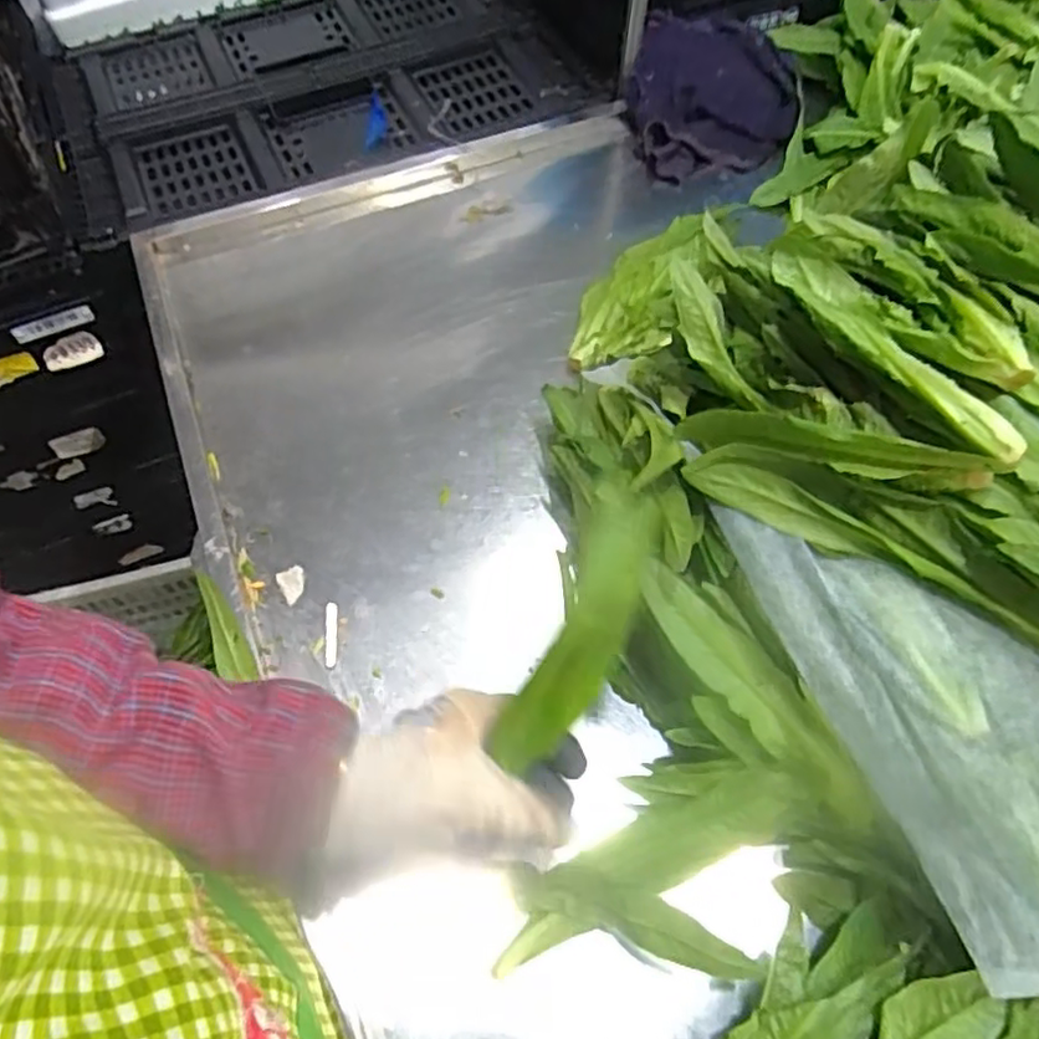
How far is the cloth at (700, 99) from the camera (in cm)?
79.9
